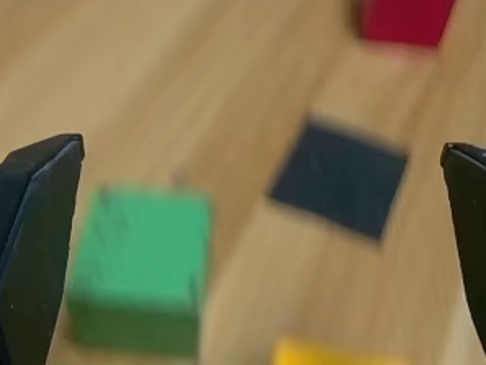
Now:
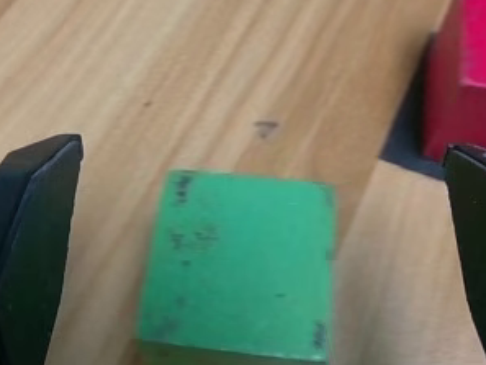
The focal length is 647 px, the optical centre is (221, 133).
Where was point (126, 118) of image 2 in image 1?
hidden
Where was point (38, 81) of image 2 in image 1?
[0, 142]
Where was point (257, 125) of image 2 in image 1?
[172, 175]
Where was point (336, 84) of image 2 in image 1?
[234, 146]
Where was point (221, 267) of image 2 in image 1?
[130, 251]
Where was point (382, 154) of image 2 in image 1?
[267, 196]
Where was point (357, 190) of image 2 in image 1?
[246, 222]
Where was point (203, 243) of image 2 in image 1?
[118, 235]
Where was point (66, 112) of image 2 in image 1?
hidden
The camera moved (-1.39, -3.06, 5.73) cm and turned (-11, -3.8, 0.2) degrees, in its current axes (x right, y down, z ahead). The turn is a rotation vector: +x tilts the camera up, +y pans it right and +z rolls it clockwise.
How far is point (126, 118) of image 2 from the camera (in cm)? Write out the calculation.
In image 1: hidden, so can't triangulate
Depth by eye ≈ 20.5 cm
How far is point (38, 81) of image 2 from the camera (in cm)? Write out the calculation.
In image 1: (0, 142)
Lens distortion: small
With the camera's turn undone = (0, 142) rotated by (11, 3.8, -0.2) degrees = (44, 18)
Disparity in y = 18 − 81 = -63 px
Pixels from centre = 18 − 133 = -115 px
Depth = (focal length × move down − pixels from centre × move ahead) / disparity = (647 × (-3.06) − (-115) × 5.73) / (-63) = (-1979.82 − (-658.95)) / (-63) = -1320.87 / (-63) = 21.0 cm
